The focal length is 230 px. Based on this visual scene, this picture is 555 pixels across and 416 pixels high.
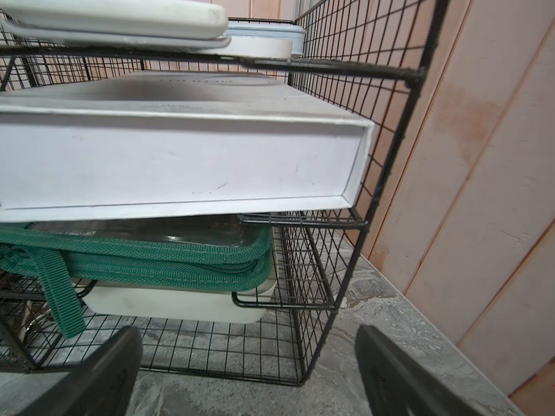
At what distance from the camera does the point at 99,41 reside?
3.09 inches

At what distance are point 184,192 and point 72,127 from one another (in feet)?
0.16

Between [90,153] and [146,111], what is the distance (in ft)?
0.10

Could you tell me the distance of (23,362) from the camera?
163mm

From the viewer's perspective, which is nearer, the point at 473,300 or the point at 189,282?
the point at 189,282

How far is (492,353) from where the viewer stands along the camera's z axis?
0.27m

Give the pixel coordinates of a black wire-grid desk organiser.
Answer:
(363, 71)

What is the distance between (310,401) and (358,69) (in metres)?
0.21

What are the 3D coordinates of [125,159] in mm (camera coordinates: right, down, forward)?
(-66, -20, 94)

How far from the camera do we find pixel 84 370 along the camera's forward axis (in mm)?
63

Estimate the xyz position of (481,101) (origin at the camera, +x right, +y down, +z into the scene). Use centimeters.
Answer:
(20.4, -10.1, 26.0)

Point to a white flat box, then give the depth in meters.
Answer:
[165, 162], 0.098 meters

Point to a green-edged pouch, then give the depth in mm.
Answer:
[146,259], 139 mm

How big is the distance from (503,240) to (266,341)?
9.78 inches

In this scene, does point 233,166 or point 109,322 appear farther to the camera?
point 109,322

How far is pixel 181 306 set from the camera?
0.19 m

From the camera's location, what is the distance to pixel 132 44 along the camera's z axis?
0.272 ft

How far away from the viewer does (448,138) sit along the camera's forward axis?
0.29 metres

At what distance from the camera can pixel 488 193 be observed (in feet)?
0.86

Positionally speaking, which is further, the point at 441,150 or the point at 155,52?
the point at 441,150
